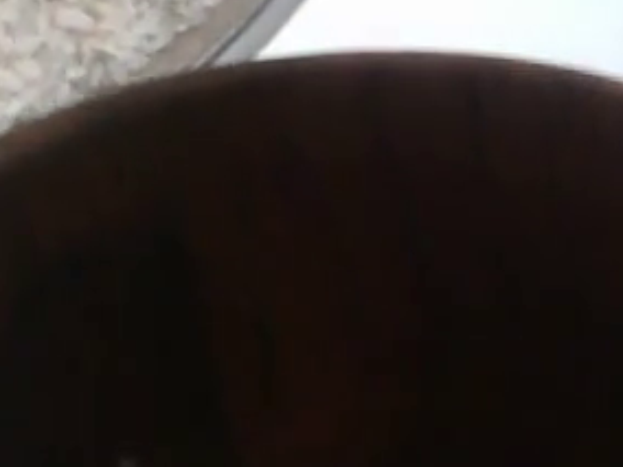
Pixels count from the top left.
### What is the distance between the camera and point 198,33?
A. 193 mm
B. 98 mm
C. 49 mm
A.

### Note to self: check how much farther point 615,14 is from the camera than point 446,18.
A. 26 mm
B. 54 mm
B.

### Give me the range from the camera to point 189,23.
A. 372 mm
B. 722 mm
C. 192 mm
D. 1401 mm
C.

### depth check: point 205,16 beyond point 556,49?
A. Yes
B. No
B.

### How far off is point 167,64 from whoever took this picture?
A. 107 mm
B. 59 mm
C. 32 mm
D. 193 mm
D.

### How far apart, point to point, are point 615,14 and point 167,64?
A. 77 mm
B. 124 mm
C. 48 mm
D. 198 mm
D.

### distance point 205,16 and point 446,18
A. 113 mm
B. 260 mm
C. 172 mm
A.

